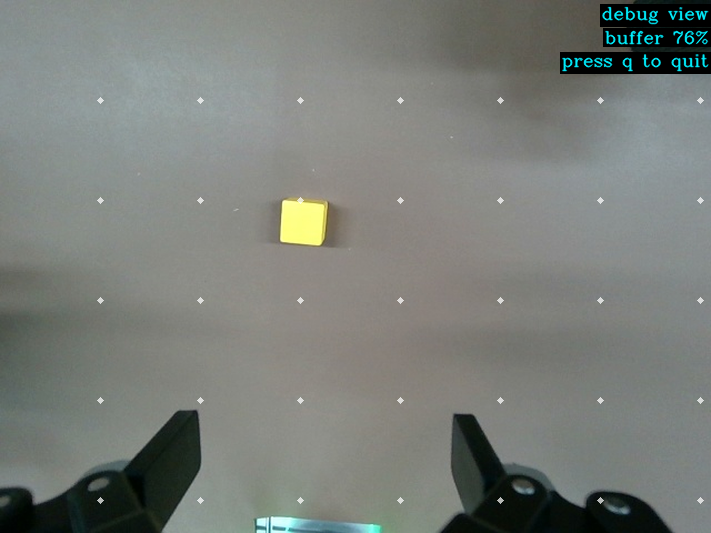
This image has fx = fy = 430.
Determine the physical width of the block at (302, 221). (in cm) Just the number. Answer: 5
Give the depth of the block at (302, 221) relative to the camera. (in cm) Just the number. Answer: 50
